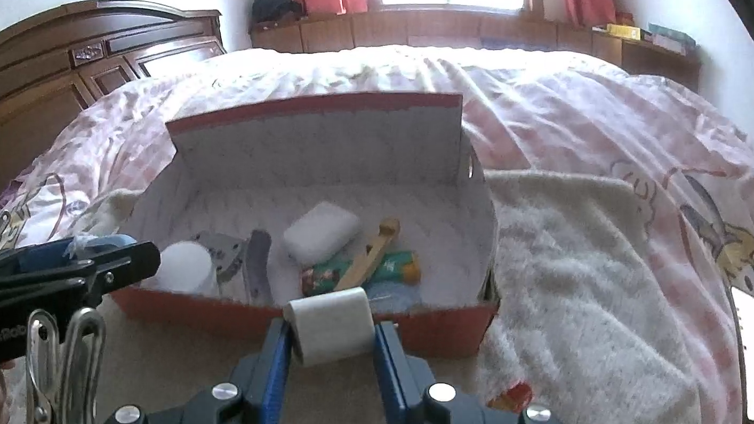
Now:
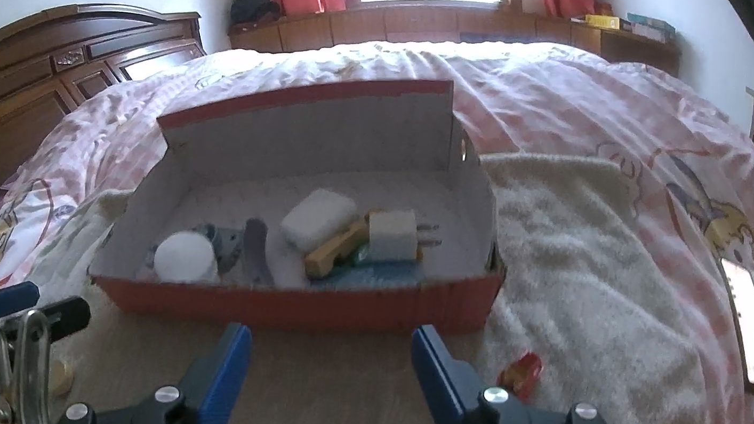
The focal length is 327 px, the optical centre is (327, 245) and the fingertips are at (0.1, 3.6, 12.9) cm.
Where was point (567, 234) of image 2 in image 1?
[573, 259]
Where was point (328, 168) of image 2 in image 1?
[335, 179]
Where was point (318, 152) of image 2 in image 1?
[325, 163]
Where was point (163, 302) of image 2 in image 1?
[164, 310]
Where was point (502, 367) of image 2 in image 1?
[492, 395]
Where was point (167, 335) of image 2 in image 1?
[168, 341]
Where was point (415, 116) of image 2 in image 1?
[423, 130]
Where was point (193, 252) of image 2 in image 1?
[191, 263]
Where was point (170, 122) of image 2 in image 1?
[179, 127]
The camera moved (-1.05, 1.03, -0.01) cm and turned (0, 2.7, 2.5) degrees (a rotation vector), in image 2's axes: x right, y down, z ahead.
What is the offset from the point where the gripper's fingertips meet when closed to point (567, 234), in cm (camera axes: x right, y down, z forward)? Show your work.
Same point in image 1: (573, 259)
Lens distortion: large, but it mostly cancels out here
Without the rotation = (573, 259) rotated by (0, -2.7, -2.5) degrees = (550, 248)
Parallax in x = 550 − 567 = -17 px
Pixels from centre = 550 − 327 = 223 px
Depth = (focal length × move right − pixels from centre × move ahead) ÷ parallax = (327 × (-1.05) − 223 × (-0.01)) ÷ (-17) = (-343.35 − (-2.23)) ÷ (-17) = -341.12 ÷ (-17) = 20.1 cm
Right of the camera ≈ 18.3 cm
Down from the camera ≈ -0.8 cm
Offset = (right, down, depth) − fingertips = (18.3, -0.8, 20.1) − (0.1, 3.6, 12.9) = (18.2, -4.4, 7.2) cm
Would the fingertips close on that exact spot? no
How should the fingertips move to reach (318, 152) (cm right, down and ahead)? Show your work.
Same point in image 1: (325, 163)
Lens distortion: small
Without the rotation = (325, 163) rotated by (0, -2.7, -2.5) degrees = (306, 163)
Parallax in x = 306 − 318 = -12 px
Pixels from centre = 306 − 327 = -21 px
Depth = (focal length × move right − pixels from centre × move ahead) ÷ parallax = (327 × (-1.05) − (-21) × (-0.01)) ÷ (-12) = (-343.35 − 0.21) ÷ (-12) = -343.56 ÷ (-12) = 28.6 cm
Right of the camera ≈ -0.8 cm
Down from the camera ≈ -8.4 cm
Offset = (right, down, depth) − fingertips = (-0.8, -8.4, 28.6) − (0.1, 3.6, 12.9) = (-0.9, -12.0, 15.7) cm
Would the fingertips close on that exact spot? no
